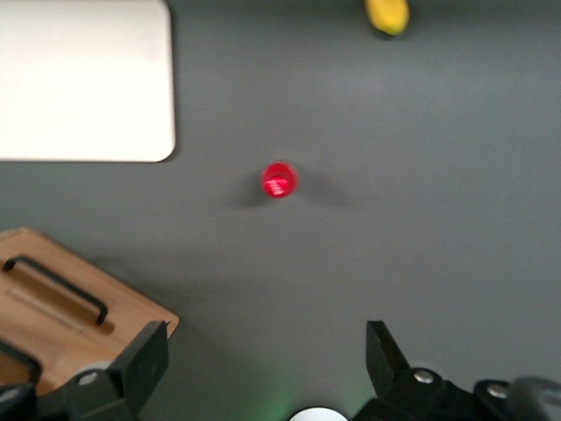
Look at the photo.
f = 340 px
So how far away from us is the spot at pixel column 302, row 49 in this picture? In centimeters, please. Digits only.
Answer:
56.8
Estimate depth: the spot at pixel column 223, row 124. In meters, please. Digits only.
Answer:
0.594
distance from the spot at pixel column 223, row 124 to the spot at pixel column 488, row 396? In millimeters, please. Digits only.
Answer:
569
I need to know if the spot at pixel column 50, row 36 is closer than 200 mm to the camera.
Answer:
no
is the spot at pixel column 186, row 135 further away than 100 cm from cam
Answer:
no
